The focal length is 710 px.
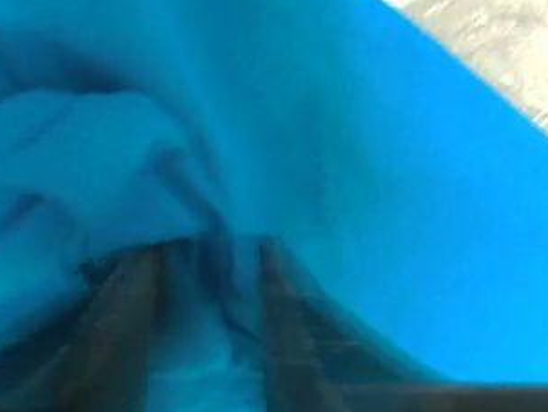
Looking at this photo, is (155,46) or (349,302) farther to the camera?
(349,302)

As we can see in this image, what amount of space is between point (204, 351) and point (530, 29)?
11.0 centimetres

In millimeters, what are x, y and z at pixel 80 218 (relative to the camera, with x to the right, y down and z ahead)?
(-37, 2, 134)

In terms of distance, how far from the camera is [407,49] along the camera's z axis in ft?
0.519

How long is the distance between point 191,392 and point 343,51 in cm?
8.5

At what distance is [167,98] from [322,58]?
3.5cm

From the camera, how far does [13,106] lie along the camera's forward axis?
0.129 meters

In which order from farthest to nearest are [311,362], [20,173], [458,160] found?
1. [458,160]
2. [20,173]
3. [311,362]

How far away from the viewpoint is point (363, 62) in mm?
155

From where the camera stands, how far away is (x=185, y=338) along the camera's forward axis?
0.524ft

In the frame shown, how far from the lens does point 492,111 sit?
0.175m

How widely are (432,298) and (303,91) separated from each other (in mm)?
74

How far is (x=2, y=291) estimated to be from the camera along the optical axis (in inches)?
5.33

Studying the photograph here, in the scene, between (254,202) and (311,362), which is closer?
(311,362)

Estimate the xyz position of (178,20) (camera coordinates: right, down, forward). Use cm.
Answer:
(-1.8, -3.6, 13.4)

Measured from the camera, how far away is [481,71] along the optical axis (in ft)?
0.572

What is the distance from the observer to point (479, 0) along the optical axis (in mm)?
165

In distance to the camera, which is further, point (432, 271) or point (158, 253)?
point (432, 271)

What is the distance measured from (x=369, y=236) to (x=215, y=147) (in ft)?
0.165

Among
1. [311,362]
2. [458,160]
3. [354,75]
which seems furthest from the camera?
[458,160]

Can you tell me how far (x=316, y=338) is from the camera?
91 mm

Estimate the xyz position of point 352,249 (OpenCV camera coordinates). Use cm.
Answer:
(1.9, 1.0, 17.7)

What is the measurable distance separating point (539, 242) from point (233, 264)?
0.299 feet
